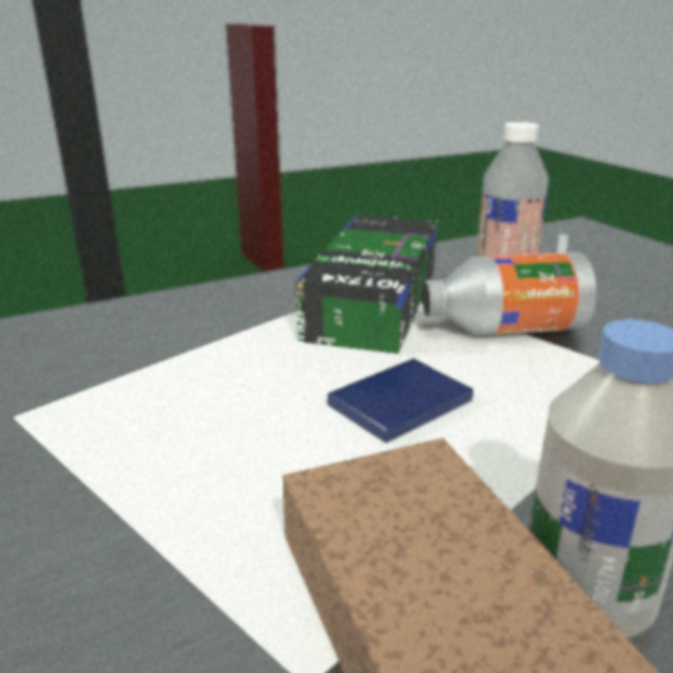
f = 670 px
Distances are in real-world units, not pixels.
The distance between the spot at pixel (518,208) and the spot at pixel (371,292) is 0.193 m.
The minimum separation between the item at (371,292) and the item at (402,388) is 0.027 m.
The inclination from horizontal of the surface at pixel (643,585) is 90°.
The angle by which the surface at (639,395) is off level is 55°.
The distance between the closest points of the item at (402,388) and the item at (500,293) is 0.055 m.
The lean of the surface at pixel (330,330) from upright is 0°.
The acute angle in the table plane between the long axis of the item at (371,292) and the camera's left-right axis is 74°.
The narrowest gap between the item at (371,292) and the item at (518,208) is 0.043 m.
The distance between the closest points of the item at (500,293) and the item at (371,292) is 0.007 m.
